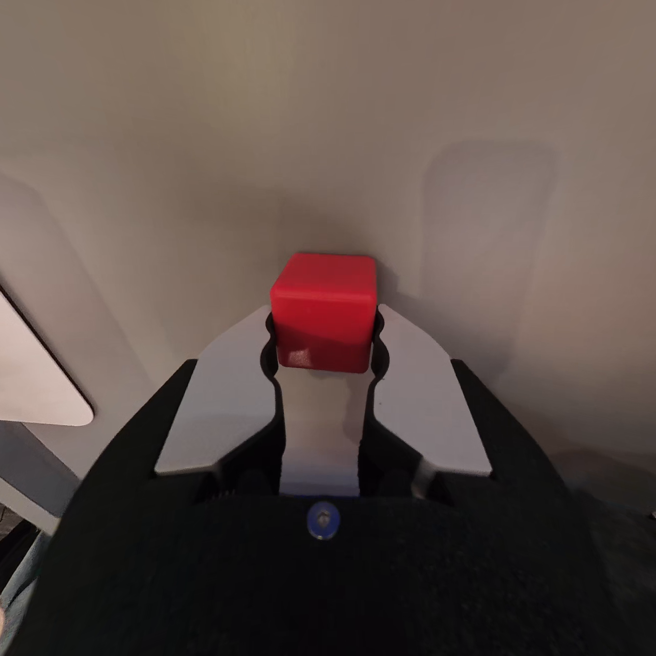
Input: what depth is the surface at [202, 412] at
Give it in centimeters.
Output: About 7.4 centimeters.
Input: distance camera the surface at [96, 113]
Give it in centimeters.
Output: About 11.3 centimeters.
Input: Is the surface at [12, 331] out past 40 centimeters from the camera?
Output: No.
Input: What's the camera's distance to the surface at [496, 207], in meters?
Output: About 0.118 meters.
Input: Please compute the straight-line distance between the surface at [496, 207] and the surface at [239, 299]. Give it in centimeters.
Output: About 13.4 centimeters.
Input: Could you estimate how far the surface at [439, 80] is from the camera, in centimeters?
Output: About 9.7 centimeters.
